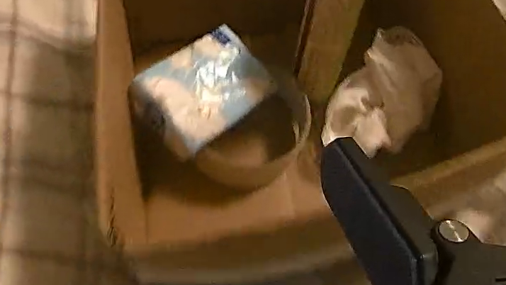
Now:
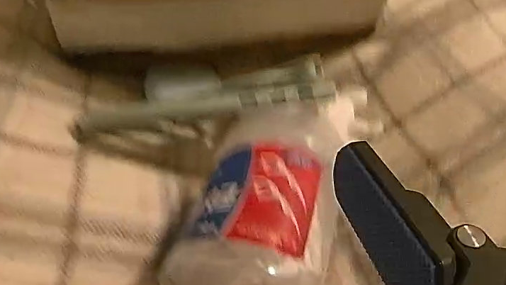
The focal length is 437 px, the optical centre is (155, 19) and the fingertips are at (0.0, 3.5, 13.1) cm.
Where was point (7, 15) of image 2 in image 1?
[65, 250]
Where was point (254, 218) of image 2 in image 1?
out of view
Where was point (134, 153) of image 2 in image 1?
out of view
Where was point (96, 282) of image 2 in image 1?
out of view
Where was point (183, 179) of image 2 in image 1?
out of view
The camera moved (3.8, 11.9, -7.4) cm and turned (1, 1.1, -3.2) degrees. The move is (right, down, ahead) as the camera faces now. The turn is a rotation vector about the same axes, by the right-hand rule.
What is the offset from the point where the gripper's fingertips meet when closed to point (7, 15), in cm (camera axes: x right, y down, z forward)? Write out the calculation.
Match in image 1: (65, 250)
Lens distortion: too large to triangulate
Depth ≈ 27.2 cm
Right of the camera ≈ -9.6 cm
Down from the camera ≈ -0.2 cm
Offset = (right, down, depth) - fingertips = (-9.6, -0.2, 27.2) - (0.0, 3.5, 13.1) = (-9.6, -3.7, 14.1) cm
Between the fingers? no
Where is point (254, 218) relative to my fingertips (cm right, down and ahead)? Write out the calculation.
Match in image 1: out of view, so can't triangulate
Depth ≈ 14.2 cm
Right of the camera ≈ 3.5 cm
Down from the camera ≈ 7.1 cm
Offset = (right, down, depth) - fingertips = (3.5, 7.1, 14.2) - (0.0, 3.5, 13.1) = (3.5, 3.6, 1.1) cm
Between the fingers? no
